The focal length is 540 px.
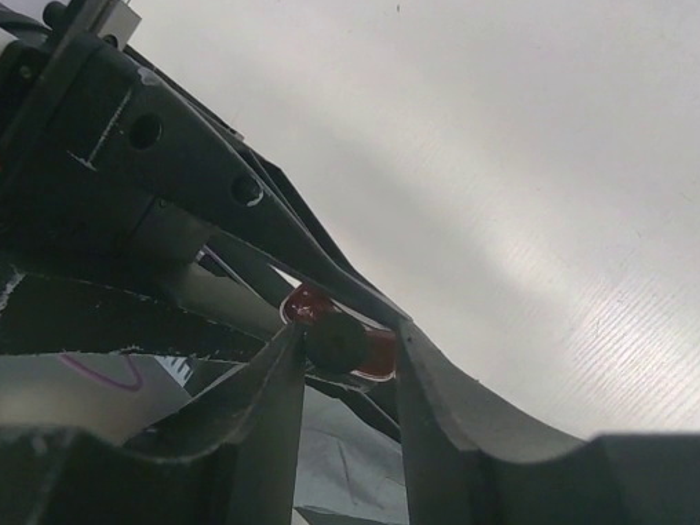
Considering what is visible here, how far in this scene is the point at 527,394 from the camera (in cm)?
45.0

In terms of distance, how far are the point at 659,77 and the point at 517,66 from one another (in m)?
0.110

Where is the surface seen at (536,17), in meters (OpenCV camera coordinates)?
(0.159, -0.209, 0.455)

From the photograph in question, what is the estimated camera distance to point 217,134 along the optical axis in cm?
12.5

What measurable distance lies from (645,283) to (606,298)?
31 mm

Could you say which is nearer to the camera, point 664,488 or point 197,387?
point 664,488

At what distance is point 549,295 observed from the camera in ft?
1.462

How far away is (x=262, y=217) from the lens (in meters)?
0.142

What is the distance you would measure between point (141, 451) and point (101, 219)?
0.287 feet

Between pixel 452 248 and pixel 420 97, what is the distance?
0.142 metres

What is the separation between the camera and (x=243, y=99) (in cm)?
56.1

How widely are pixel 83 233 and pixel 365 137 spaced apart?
0.401m

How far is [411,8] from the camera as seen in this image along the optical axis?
0.496 metres

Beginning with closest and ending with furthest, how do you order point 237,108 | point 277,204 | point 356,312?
point 277,204, point 356,312, point 237,108

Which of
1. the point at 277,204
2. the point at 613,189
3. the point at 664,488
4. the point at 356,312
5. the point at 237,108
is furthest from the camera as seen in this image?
the point at 237,108

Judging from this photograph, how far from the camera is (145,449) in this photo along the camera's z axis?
65mm

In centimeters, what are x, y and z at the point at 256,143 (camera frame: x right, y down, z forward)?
(-9.5, -12.1, 55.3)

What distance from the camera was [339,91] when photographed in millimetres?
520

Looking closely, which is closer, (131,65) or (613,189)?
(131,65)

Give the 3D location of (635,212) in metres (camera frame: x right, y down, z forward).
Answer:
(0.227, -0.039, 0.423)

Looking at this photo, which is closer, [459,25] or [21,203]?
[21,203]

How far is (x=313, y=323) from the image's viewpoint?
0.153 metres

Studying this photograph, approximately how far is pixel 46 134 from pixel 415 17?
45.2 centimetres
